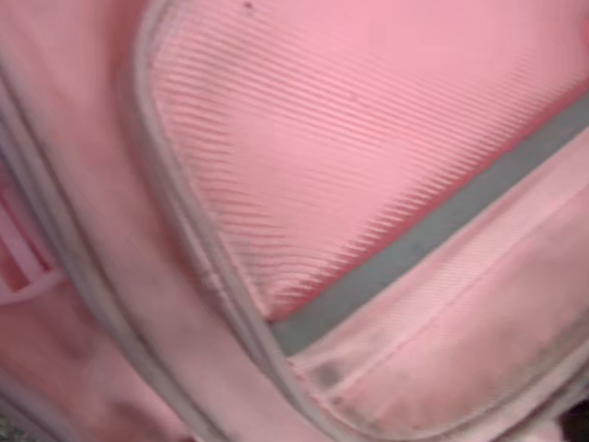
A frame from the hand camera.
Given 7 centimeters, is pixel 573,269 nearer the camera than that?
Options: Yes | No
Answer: No
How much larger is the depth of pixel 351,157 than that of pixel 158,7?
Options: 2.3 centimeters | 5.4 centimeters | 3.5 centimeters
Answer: 2.3 centimeters
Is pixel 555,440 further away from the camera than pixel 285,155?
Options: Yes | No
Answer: Yes
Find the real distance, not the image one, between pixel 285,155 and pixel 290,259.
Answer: 2.3 centimeters
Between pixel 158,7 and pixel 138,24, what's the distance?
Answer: 0.5 centimeters
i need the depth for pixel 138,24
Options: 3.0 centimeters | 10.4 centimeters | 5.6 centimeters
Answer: 10.4 centimeters
